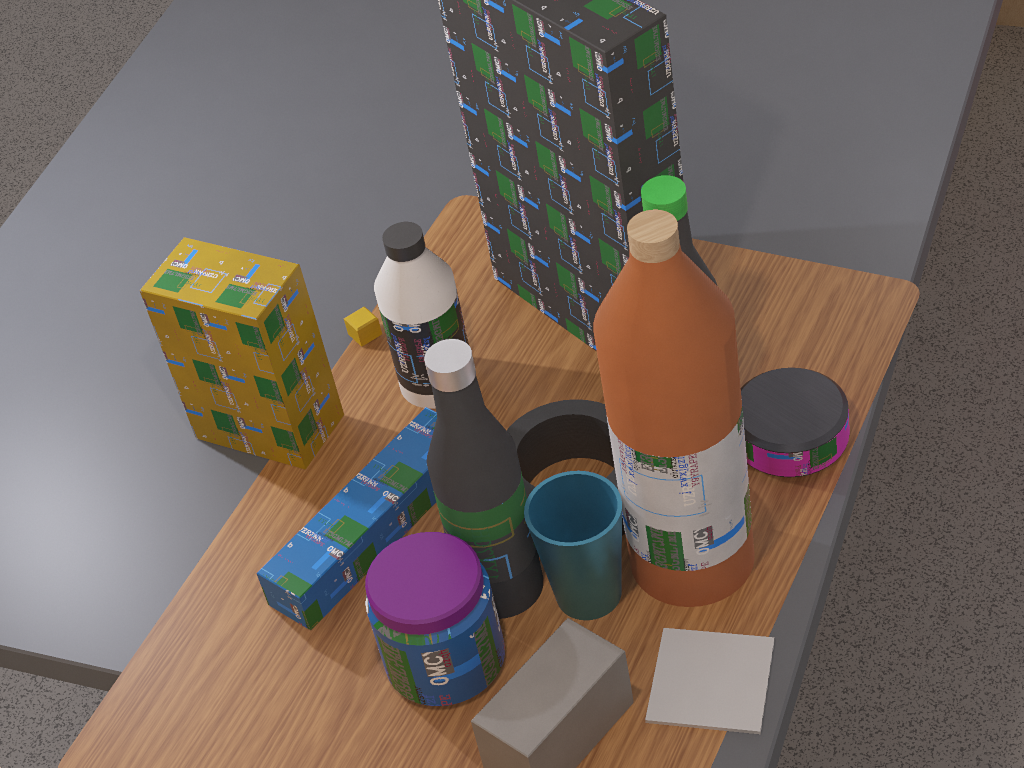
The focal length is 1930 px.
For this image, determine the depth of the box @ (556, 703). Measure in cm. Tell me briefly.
Close to 122 cm.
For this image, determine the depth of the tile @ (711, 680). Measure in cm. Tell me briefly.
Close to 128 cm.
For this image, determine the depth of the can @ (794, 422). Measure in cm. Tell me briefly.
Close to 139 cm.
